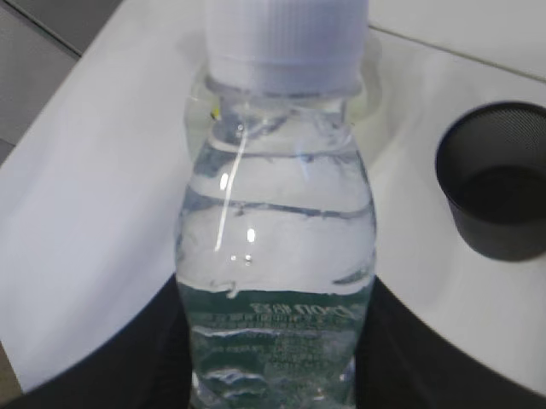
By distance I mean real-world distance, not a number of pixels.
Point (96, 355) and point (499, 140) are 13 inches apart.
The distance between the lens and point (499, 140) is 12 inches.
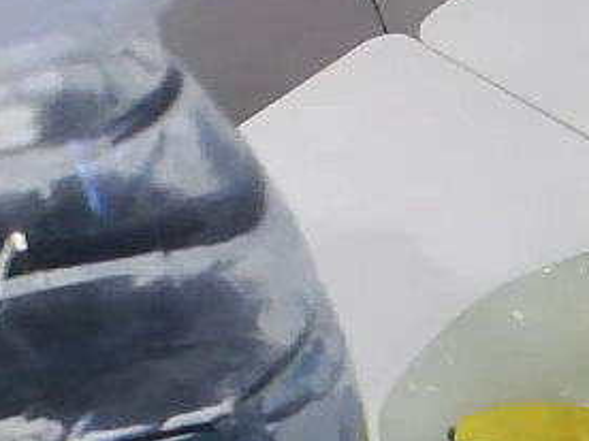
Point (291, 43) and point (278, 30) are 1 inch apart.
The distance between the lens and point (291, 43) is 58 inches.
